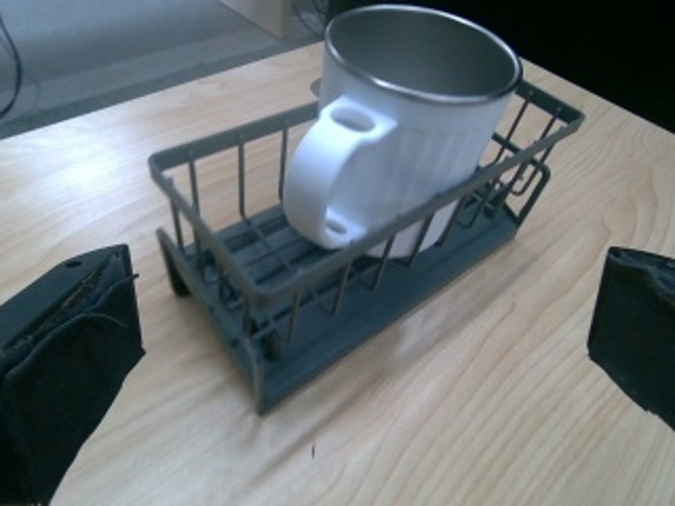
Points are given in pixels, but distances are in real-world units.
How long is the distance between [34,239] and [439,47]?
0.882 feet

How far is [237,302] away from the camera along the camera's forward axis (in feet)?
0.78

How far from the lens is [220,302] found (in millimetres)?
238

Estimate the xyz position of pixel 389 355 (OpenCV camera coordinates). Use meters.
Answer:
(0.030, 0.060, 0.270)

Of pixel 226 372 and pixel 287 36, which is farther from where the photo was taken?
pixel 287 36

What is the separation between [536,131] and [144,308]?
389 mm

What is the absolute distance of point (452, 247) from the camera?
31.2cm

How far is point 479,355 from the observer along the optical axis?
0.28 meters

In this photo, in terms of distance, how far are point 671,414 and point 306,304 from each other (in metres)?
0.20

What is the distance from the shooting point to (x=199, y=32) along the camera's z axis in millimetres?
1922

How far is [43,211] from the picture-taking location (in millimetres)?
303

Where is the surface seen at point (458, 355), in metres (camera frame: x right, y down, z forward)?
(0.072, 0.061, 0.277)

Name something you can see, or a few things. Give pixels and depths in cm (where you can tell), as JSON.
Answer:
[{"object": "white mug", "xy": [401, 138], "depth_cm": 18.8}, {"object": "dark wire basket", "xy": [313, 306]}]

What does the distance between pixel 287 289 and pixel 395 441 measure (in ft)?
0.39

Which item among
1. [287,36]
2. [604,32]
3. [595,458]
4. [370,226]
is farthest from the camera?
[287,36]

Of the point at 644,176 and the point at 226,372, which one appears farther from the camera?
the point at 644,176

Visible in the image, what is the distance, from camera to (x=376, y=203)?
8.21 inches

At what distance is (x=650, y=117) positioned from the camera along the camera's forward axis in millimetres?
558
